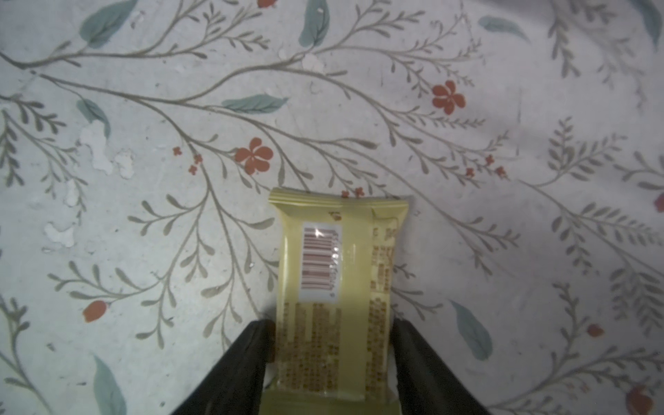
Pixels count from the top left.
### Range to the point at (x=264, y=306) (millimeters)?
100 millimeters from the camera.

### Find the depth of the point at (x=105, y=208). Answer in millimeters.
102 millimeters or so.

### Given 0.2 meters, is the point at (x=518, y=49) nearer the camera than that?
yes

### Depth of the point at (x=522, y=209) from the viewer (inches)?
I'd estimate 4.0 inches.

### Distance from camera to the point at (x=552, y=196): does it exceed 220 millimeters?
no

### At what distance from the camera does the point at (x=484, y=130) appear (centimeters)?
Close to 10.3 centimeters.

